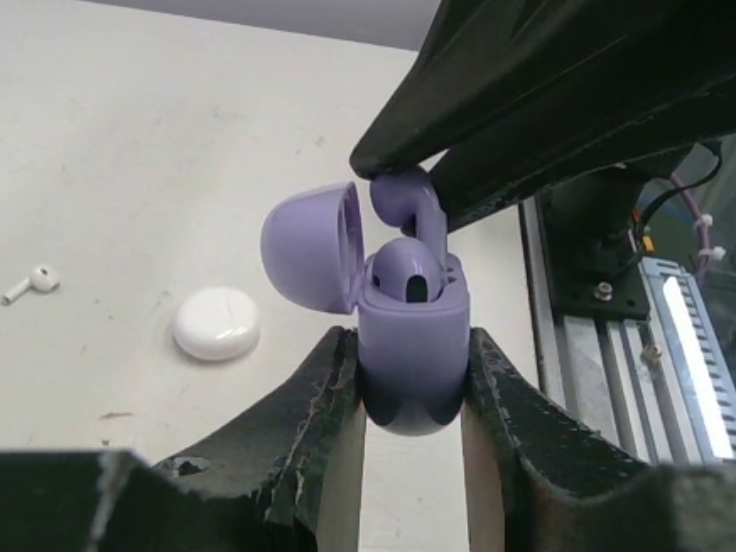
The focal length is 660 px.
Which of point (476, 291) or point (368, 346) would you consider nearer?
point (368, 346)

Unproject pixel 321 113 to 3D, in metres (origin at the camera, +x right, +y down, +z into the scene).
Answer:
(-0.041, -0.145, 0.595)

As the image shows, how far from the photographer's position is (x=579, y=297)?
0.449 m

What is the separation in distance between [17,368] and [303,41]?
45.4cm

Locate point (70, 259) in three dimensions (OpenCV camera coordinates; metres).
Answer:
(-0.191, -0.011, 0.437)

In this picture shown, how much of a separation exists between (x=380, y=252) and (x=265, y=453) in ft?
0.165

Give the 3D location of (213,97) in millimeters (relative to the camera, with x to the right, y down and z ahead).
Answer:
(-137, -160, 597)

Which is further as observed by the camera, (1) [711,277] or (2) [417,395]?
(1) [711,277]

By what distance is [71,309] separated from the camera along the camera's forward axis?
1.333 ft

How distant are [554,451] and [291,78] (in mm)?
602

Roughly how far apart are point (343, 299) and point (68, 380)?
0.305 m

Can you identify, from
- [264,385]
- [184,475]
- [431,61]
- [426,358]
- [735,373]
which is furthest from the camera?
[735,373]

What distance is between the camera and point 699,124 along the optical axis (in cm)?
12.6

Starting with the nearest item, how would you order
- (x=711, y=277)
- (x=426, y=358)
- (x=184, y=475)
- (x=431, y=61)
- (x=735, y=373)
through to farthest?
(x=184, y=475) < (x=426, y=358) < (x=431, y=61) < (x=735, y=373) < (x=711, y=277)

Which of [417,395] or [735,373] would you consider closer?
[417,395]

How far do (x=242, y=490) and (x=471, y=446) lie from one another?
0.059 metres

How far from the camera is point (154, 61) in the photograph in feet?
2.071

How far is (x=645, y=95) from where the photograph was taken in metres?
0.120

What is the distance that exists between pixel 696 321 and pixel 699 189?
17.8 cm

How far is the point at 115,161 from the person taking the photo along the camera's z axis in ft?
1.692

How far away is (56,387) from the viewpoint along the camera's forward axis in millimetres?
367

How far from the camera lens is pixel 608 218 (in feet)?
1.543

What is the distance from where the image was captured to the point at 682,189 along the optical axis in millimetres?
546
